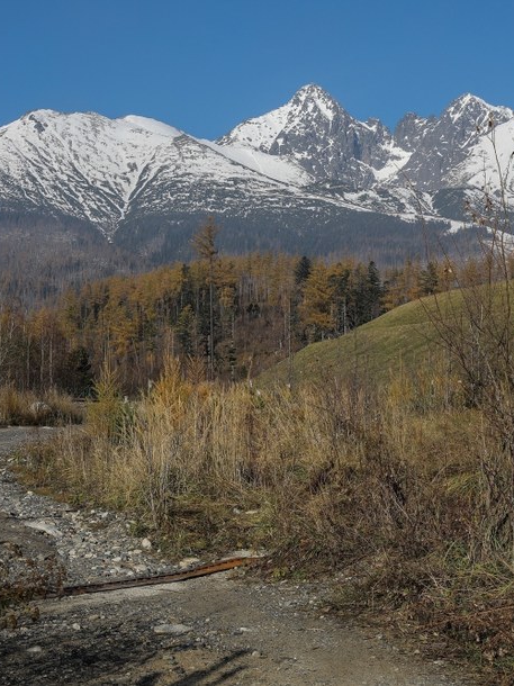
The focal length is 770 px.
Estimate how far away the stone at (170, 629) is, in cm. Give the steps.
Endpoints: (152, 629), (191, 629)
Physical span ≈ 22.9 cm
Span in pixels = 191 − 152 = 39 px
Depth = focal length × physical span / span in pixels = 770 × 22.9 / 39 = 452.1 cm
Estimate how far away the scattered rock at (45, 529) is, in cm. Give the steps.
Endpoints: (24, 521), (61, 535)
Physical span ≈ 39.5 cm
Span in pixels = √((61 − 24)² + (535 − 521)²) = 40 px
Depth = focal length × physical span / span in pixels = 770 × 39.5 / 40 = 760.4 cm
